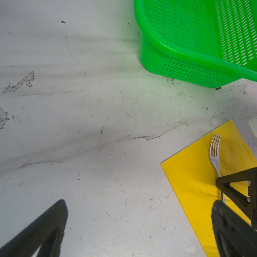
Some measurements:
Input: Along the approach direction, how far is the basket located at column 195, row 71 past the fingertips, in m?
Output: 0.204 m
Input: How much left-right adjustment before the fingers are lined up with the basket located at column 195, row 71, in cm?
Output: right: 9.8 cm
